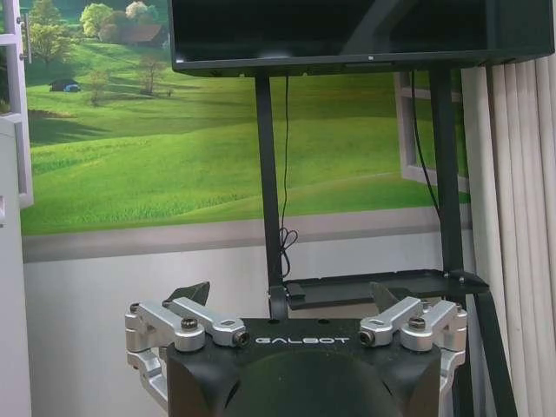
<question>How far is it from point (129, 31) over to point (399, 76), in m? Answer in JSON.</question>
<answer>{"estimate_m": 0.857}</answer>
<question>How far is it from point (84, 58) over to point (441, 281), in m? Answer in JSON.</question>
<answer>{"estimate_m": 1.225}</answer>
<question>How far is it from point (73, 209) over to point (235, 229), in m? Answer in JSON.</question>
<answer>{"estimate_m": 0.508}</answer>
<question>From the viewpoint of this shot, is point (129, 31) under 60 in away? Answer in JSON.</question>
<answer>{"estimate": true}</answer>
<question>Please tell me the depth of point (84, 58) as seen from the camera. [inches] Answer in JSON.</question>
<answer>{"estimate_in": 41.2}</answer>
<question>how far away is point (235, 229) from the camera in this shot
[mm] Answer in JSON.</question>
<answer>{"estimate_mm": 1062}</answer>
